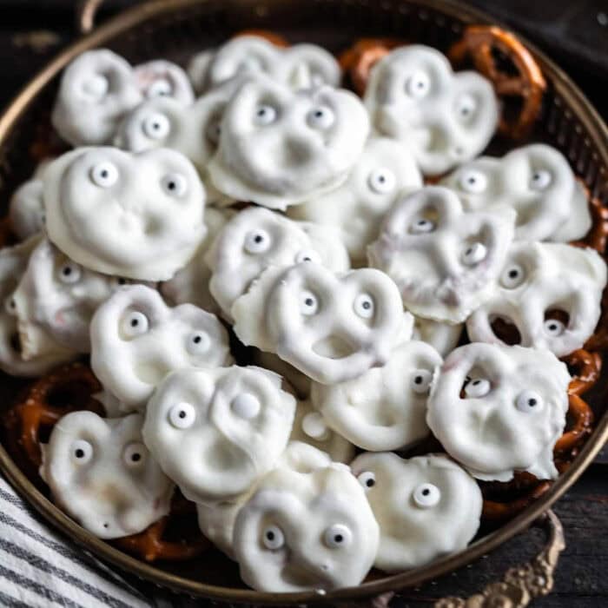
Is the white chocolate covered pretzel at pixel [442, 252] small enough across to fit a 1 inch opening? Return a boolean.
false
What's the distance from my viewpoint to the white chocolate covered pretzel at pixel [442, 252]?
Around 21.0 inches.
